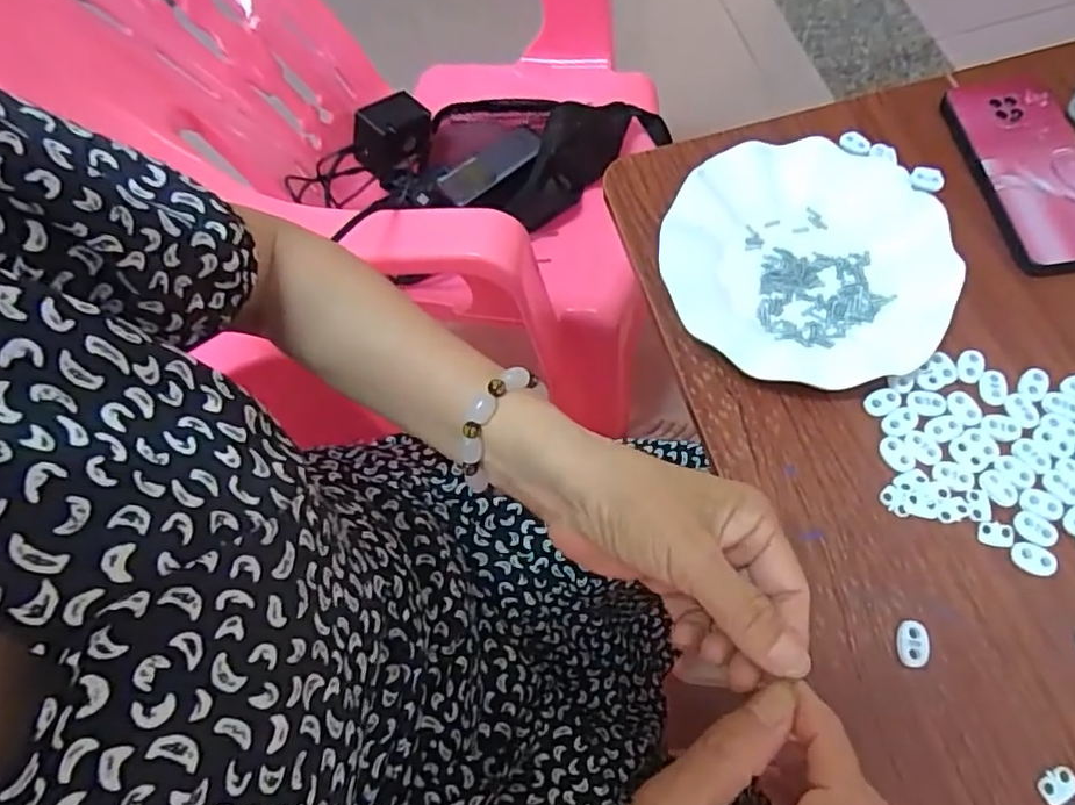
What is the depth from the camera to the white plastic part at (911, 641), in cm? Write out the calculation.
Edge pixels: (913, 619), (913, 669)
Real size across the line of sight ≈ 2.6 cm
Apparent size = 669 − 619 = 50 px
Focal length ≈ 670 px
Distance from the camera = focal length × real size / apparent size = 670 × 2.6 / 50 = 34.8 cm
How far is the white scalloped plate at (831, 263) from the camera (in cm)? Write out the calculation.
Edge pixels: (658, 267), (966, 267)
Real size across the line of sight ≈ 20.3 cm
Apparent size = 966 − 658 = 308 px
Distance from the camera = focal length × real size / apparent size = 670 × 20.3 / 308 = 44.2 cm
